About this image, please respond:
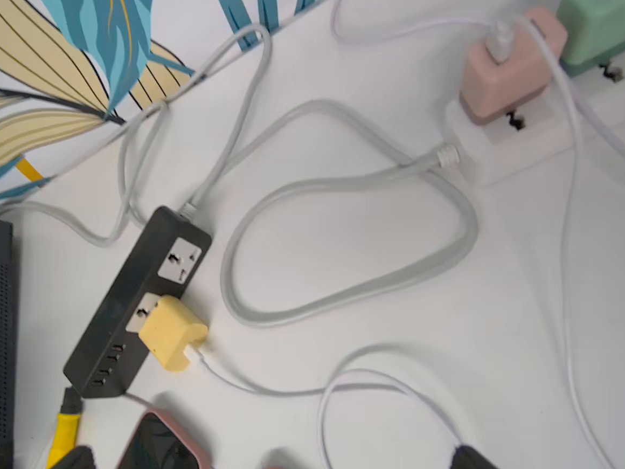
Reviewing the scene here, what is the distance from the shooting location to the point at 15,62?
0.346 metres

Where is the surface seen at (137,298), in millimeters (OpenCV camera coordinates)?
(-144, 49, 279)

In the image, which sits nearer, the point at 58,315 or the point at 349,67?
the point at 349,67

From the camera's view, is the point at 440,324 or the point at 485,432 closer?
the point at 485,432

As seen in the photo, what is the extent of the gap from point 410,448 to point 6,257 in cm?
47.3

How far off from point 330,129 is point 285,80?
0.077m

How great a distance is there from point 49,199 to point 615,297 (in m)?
0.556

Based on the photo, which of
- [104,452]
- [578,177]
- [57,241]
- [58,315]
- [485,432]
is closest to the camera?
[485,432]

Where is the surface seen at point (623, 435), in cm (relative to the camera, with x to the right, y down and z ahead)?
(15.7, 9.7, 19.9)

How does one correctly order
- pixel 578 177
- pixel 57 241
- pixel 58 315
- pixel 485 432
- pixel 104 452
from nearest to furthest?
1. pixel 485 432
2. pixel 578 177
3. pixel 104 452
4. pixel 58 315
5. pixel 57 241

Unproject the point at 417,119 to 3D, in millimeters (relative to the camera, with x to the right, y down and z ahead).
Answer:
(79, -82, 299)

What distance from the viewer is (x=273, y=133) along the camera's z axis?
34.5cm

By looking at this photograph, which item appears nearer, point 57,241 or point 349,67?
point 349,67

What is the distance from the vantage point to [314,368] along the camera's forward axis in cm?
26.0

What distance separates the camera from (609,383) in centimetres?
20.9

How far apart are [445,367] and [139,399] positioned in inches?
9.94

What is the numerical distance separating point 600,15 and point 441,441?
8.80 inches

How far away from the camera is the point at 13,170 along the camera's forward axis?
1.426ft

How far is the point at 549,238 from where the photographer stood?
24.2cm

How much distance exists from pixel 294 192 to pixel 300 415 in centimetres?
16.5

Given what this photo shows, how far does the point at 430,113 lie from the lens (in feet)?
0.976

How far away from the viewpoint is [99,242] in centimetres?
37.6

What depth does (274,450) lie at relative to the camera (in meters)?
0.249
